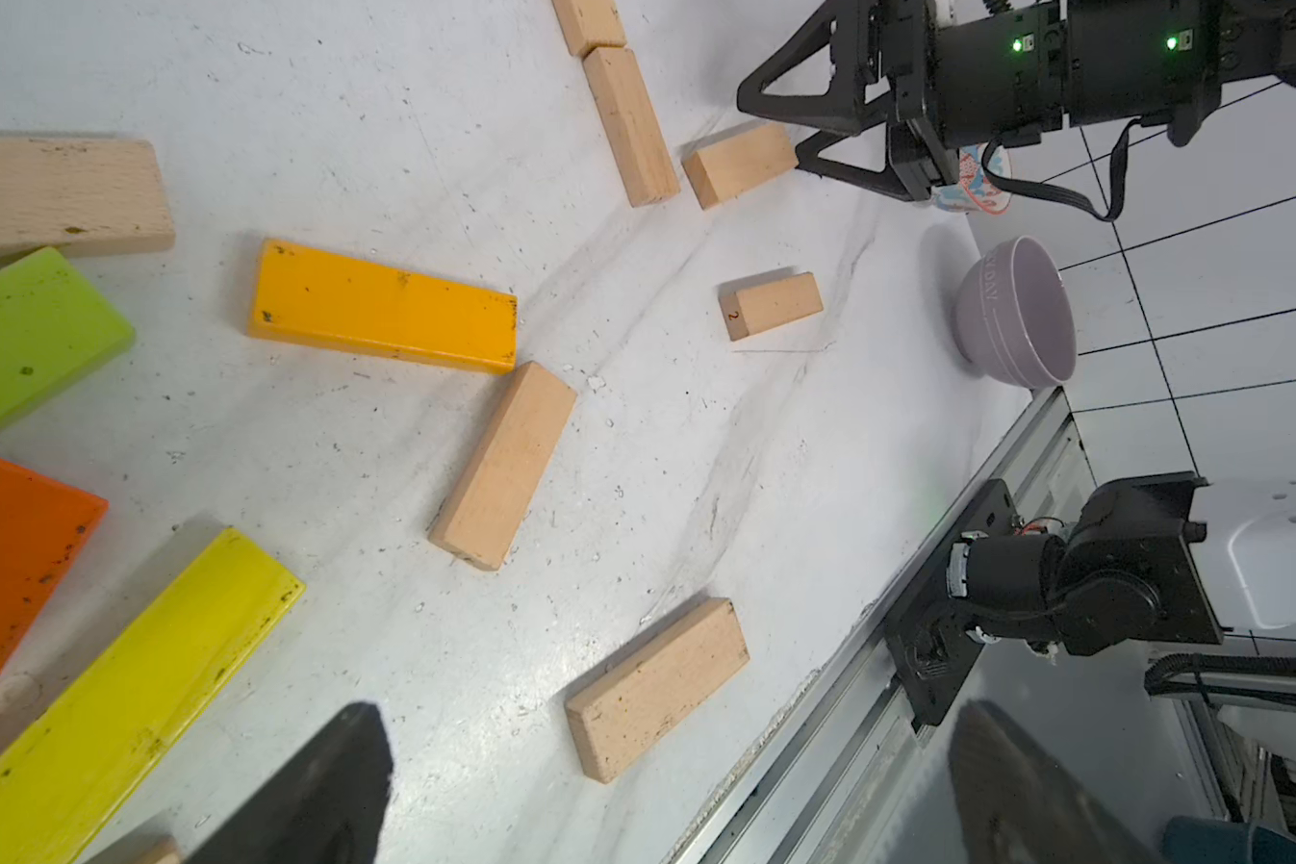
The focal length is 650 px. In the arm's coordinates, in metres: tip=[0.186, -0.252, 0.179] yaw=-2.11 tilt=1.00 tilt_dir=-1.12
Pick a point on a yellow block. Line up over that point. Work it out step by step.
Yellow block: pixel (2, 844)
Where the gripper would land: (333, 653)
Offset right in the picture ≈ -0.071 m
Offset up in the picture ≈ -0.033 m
Picture right, in the arm's axes = (cos(yaw), sin(yaw)) = (cos(-2.11), sin(-2.11)) = (-0.513, -0.858)
Picture up, in the arm's axes = (-sin(yaw), cos(yaw)) = (0.858, -0.513)
Move = offset right × picture right + offset up × picture up = -0.071 × (-0.513, -0.858) + (-0.033) × (0.858, -0.513) = (0.008, 0.078) m
Target = tip + move = (0.186, -0.252) + (0.008, 0.078) = (0.194, -0.174) m
Distance to move = √(0.008² + 0.078²) = 0.078 m
Lined up before moving (within 0.02 m)? 0.078 ≥ 0.02, so no
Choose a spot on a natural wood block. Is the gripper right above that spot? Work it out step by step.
Natural wood block: pixel (624, 711)
Where the gripper would land: (333, 653)
Offset right in the picture ≈ 0.107 m
Offset up in the picture ≈ -0.026 m
Picture right, in the arm's axes = (cos(yaw), sin(yaw)) = (cos(-2.11), sin(-2.11)) = (-0.513, -0.858)
Picture up, in the arm's axes = (-sin(yaw), cos(yaw)) = (0.858, -0.513)
Move = offset right × picture right + offset up × picture up = 0.107 × (-0.513, -0.858) + (-0.026) × (0.858, -0.513) = (-0.077, -0.078) m
Target = tip + move = (0.186, -0.252) + (-0.077, -0.078) = (0.109, -0.330) m
Distance to move = √((-0.077)² + (-0.078)²) = 0.110 m
Lined up (within 0.02 m)? 0.110 ≥ 0.02, so no
